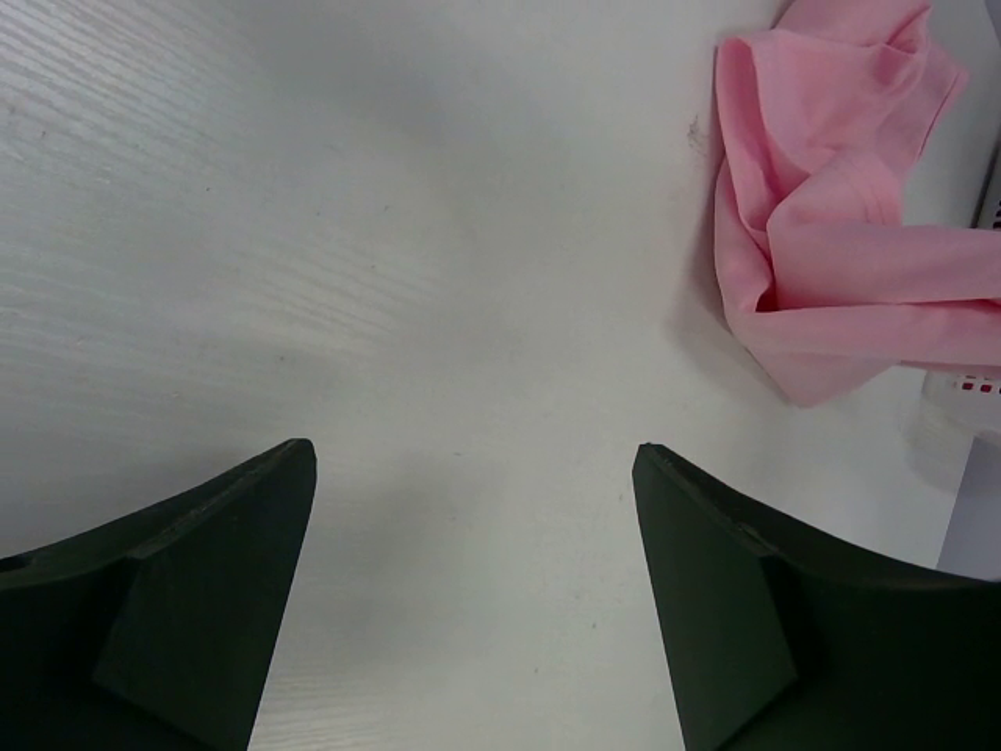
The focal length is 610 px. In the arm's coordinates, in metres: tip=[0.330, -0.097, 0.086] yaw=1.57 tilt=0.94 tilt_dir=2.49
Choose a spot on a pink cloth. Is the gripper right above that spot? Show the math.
Pink cloth: pixel (839, 293)
Going straight down, the gripper lands at: (343, 406)
Error right in the image ≈ 0.204 m
Error up in the image ≈ 0.035 m
Image right, in the arm's axes = (cos(yaw), sin(yaw)) = (cos(1.57), sin(1.57)) = (0.001, 1.000)
Image up, in the arm's axes = (-sin(yaw), cos(yaw)) = (-1.000, 0.001)
Move = error right * image right + error up * image up = 0.204 * (0.001, 1.000) + 0.035 * (-1.000, 0.001) = (-0.035, 0.204) m
New position = tip + move = (0.330, -0.097) + (-0.035, 0.204) = (0.295, 0.107) m
Distance to move = sqrt((-0.035)^2 + 0.204^2) = 0.207 m
Lined up (within 0.02 m)? 0.207 >= 0.02, so no
